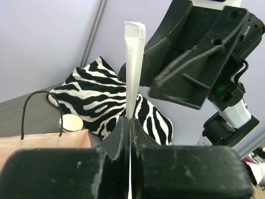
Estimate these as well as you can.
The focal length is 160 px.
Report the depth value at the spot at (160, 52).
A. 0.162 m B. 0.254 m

A

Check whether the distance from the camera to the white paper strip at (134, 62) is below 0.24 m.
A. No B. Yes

B

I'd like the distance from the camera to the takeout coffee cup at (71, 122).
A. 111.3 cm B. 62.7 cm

B

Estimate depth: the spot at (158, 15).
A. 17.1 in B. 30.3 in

B

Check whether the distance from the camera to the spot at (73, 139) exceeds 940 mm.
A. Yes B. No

B

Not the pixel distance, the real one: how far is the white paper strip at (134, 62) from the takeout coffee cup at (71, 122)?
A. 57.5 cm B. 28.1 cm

A

